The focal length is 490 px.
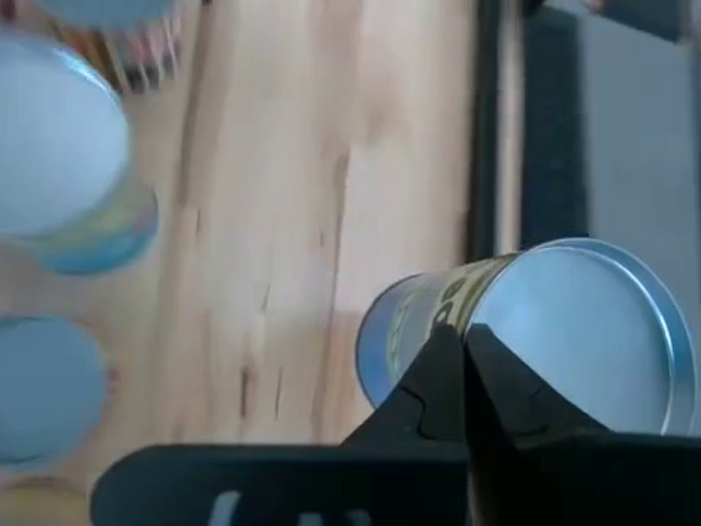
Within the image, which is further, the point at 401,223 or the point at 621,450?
the point at 401,223

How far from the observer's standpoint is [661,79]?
1613mm

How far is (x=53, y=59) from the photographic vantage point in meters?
0.176

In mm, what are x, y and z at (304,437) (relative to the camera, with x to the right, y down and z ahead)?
(-29, 111, 315)

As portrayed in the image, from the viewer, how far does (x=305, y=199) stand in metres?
0.337

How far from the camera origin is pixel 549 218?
39.8 centimetres

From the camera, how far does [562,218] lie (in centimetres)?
41.3

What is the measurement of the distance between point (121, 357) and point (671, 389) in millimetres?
281

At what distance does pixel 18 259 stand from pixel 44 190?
151 mm

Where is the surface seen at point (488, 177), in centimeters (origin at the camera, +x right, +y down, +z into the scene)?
(10.6, -6.6, 36.4)

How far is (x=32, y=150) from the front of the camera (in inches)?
6.72

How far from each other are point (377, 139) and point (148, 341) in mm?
203

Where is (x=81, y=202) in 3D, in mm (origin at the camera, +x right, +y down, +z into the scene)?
(-88, -20, 171)

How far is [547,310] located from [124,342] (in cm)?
25.8

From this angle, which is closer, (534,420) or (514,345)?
(534,420)

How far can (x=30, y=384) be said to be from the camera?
222 mm

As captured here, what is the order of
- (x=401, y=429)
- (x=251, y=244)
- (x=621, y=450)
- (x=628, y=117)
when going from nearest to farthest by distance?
(x=621, y=450) → (x=401, y=429) → (x=251, y=244) → (x=628, y=117)

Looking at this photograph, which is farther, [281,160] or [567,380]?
[281,160]

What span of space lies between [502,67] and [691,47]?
185.3cm

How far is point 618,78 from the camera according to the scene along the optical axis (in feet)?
5.099

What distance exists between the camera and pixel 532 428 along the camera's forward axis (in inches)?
2.41

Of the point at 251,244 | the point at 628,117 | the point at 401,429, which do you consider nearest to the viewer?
the point at 401,429

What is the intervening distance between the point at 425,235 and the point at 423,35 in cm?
16.3
